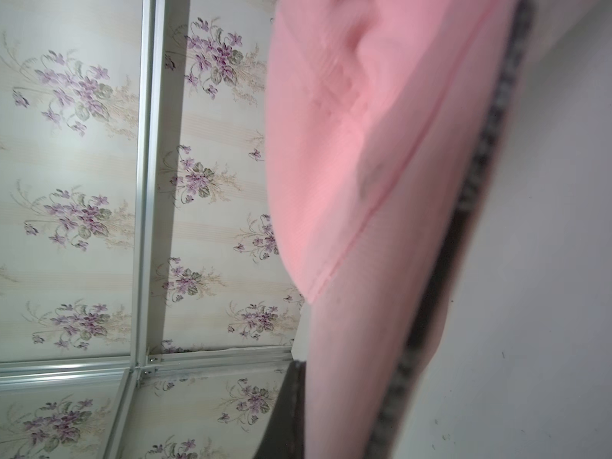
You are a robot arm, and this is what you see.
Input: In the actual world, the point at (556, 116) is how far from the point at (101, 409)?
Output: 0.846 metres
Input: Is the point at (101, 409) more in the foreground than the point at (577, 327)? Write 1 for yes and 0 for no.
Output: 0
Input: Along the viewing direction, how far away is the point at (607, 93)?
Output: 0.191 metres
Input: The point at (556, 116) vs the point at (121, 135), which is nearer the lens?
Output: the point at (556, 116)
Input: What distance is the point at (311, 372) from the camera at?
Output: 0.080 metres
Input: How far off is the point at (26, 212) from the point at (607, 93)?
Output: 0.793 metres
